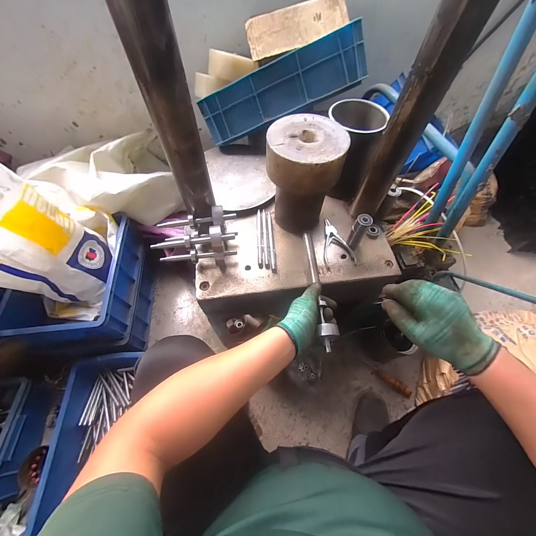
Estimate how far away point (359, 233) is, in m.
0.526
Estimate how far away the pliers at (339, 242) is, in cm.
57.4
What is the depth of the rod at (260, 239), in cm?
58.4
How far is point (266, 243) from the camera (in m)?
0.577
